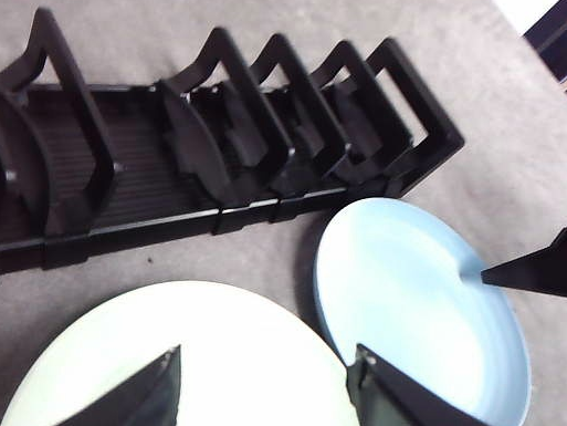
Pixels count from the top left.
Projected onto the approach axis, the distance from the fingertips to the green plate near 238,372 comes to 0.143 metres.
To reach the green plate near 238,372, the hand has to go left.
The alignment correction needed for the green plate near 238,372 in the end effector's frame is 0.018 metres to the left and 0.096 metres down.
